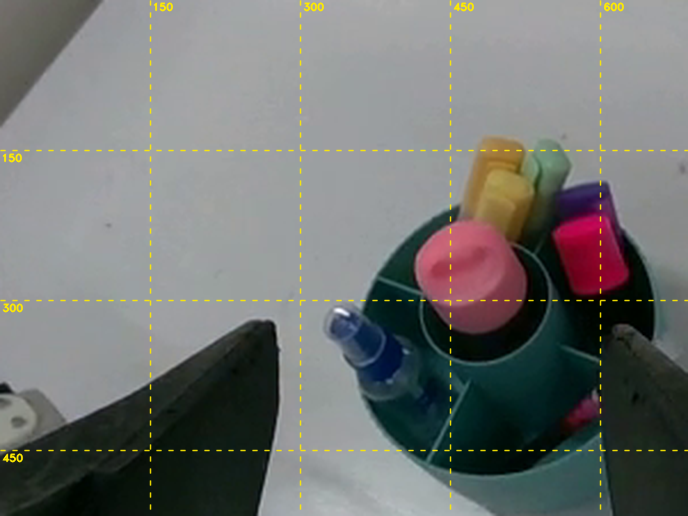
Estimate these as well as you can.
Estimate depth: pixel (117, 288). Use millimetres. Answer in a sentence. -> The depth is 669 mm.
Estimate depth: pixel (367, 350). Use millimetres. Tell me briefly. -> Estimated at 388 mm.
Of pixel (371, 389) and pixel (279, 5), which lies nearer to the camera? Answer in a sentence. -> Pixel (371, 389) is closer.
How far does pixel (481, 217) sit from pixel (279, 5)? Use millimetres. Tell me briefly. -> Looks like 401 mm.
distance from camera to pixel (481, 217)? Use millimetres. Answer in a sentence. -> I'd estimate 421 mm.
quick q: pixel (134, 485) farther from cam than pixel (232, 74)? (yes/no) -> no
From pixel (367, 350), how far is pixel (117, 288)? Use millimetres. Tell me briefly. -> 328 mm
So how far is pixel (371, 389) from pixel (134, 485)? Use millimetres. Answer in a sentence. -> It's about 323 mm.
